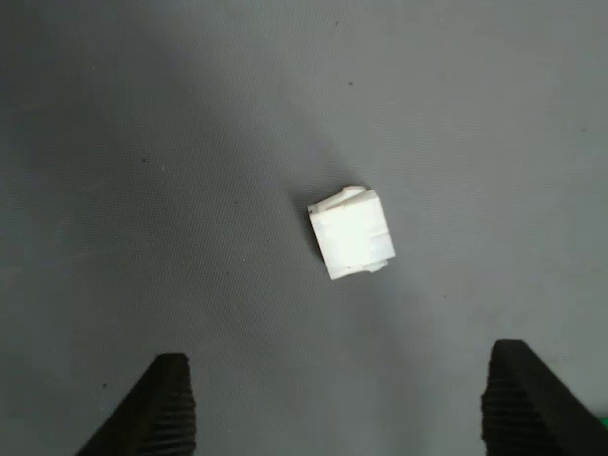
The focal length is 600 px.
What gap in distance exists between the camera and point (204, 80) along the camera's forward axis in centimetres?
17.9

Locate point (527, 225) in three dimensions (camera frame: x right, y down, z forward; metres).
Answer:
(0.076, -0.001, 0.204)

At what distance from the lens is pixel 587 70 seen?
7.48 inches

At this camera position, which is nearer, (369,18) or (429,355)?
(369,18)

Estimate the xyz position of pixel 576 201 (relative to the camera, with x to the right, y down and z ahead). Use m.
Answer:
(0.092, -0.009, 0.203)

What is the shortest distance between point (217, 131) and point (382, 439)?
129 mm

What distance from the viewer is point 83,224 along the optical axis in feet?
0.62

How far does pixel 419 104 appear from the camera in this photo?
188 millimetres

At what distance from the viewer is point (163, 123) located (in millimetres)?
182

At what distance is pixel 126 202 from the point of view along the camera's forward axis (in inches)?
7.39

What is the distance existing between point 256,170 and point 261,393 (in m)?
0.08

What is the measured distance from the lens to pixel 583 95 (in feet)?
0.63

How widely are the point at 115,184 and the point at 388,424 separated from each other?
0.426 feet

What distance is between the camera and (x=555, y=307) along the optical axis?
0.705ft

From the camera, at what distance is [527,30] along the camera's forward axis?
0.18 metres

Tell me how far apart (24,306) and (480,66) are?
6.40 inches

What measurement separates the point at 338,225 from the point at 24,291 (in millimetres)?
102

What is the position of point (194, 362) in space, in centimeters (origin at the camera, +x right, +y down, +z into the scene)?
(-3.7, 4.6, 20.7)

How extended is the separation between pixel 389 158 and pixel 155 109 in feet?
0.24
